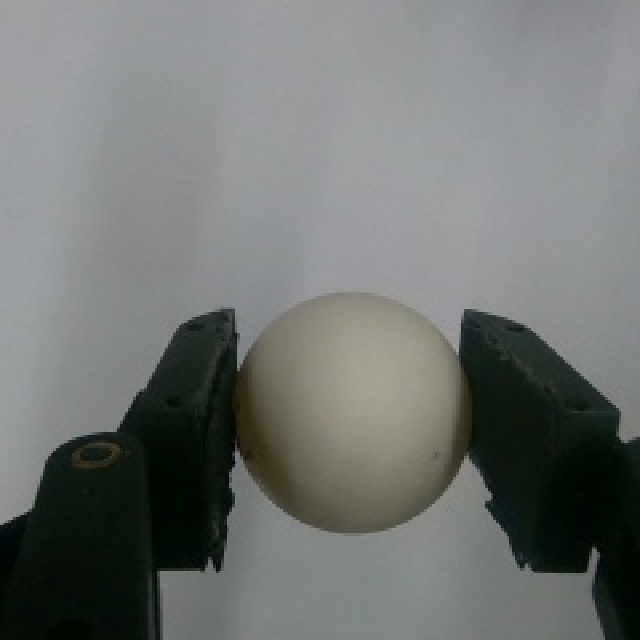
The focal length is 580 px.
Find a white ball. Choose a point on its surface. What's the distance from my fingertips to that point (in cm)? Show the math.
Where the fingertips would meet: pixel (348, 358), depth: about 11.4 cm
White ball: pixel (350, 385), depth: about 7.7 cm
Ahead = object depth - fingertip depth = 7.7 - 11.4 = -3.7 cm
Right of the fingertips: about -0.3 cm
Down from the fingertips: about 0.1 cm
Distance = sqrt(ahead^2 + right^2 + down^2) = sqrt((-3.7)^2 + (-0.3)^2 + 0.1^2) = 3.7 cm
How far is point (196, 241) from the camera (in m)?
0.28
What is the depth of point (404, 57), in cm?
27.8
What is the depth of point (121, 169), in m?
0.29
